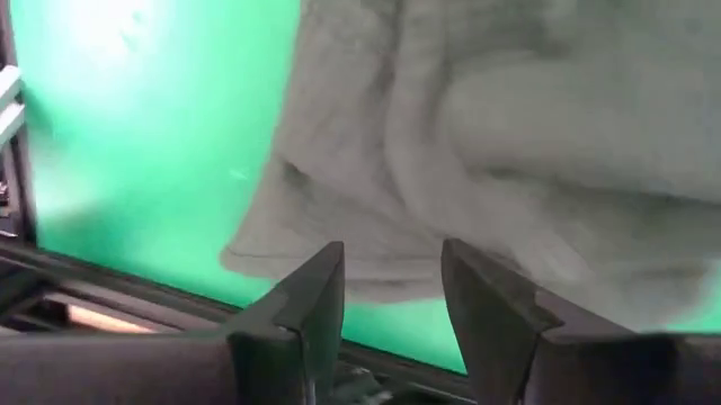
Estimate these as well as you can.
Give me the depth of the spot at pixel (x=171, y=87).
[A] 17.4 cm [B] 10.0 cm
[A]
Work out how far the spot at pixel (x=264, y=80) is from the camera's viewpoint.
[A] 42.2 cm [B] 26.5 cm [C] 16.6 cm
[C]
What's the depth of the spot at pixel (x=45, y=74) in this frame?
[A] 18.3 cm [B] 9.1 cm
[A]
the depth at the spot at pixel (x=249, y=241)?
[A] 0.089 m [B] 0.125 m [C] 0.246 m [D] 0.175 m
[D]
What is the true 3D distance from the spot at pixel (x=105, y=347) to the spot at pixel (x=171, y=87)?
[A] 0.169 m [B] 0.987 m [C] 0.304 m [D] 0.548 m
[A]
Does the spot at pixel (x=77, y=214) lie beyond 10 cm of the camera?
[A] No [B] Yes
[B]
